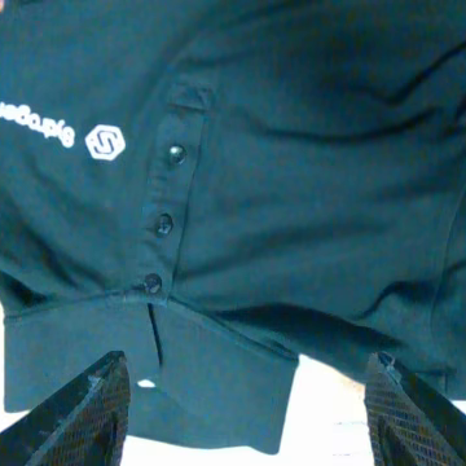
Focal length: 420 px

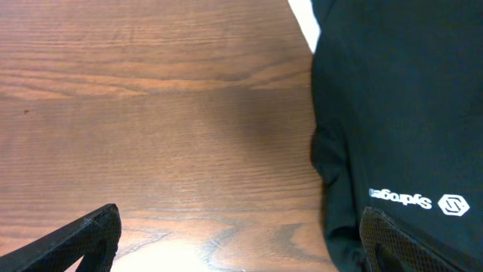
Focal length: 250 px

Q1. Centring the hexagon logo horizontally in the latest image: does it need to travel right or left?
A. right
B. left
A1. B

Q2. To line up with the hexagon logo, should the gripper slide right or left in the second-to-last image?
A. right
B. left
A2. B

